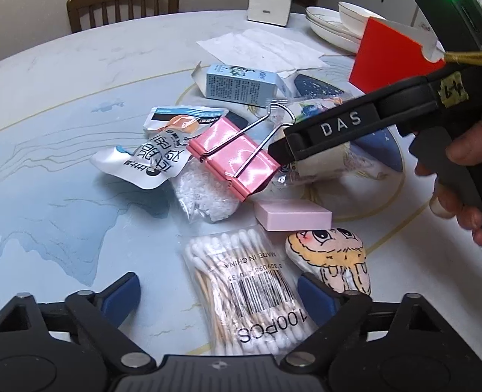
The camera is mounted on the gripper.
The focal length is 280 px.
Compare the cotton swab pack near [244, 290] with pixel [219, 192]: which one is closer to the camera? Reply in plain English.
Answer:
Comparing the cotton swab pack near [244, 290] with pixel [219, 192], the nearer to the camera is the cotton swab pack near [244, 290].
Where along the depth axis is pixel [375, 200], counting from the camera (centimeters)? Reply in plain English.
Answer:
Pixel [375, 200] sits 22.4 centimeters from the camera.
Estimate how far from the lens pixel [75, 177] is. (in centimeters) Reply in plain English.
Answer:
The distance from the camera to pixel [75, 177] is 20.1 centimeters.
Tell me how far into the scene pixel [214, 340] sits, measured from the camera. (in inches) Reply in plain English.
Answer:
Relative to the camera, pixel [214, 340] sits at a depth of 5.1 inches.
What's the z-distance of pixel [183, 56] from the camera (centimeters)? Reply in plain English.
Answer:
From the lens, pixel [183, 56] is about 35.8 centimeters away.
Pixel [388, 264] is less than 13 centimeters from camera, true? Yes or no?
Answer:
No.
